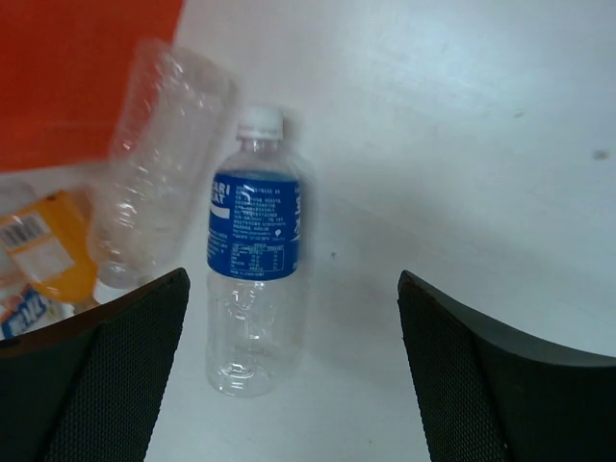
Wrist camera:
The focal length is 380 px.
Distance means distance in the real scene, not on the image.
Say how far pixel (211, 69) is from pixel (352, 131).
Around 12.2 cm, point to point.

Using depth, how far is the blue-labelled bottle @ (253, 260) from pixel (397, 80)?
The distance is about 15.9 cm.

What's the z-distance of pixel (162, 33) from the camera?
About 27.7 cm.

Depth reading at the blue-labelled bottle @ (253, 260)?
It's roughly 25.3 cm from the lens.

